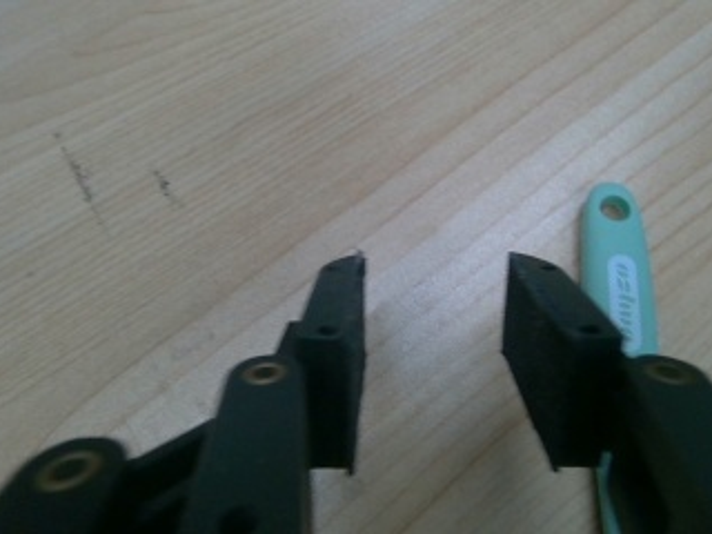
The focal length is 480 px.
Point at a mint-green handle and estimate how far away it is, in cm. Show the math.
Location: (615, 252)
Edges: (585, 273), (649, 266)
Span in pixels = sqrt((649 - 585)^2 + (273 - 266)^2) = 64 px
True span ≈ 1.6 cm
Distance = focal length * true span / span in pixels = 480 * 1.6 / 64 = 12.0 cm
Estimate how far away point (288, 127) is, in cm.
15.0
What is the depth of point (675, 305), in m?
0.127
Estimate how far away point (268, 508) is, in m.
0.049
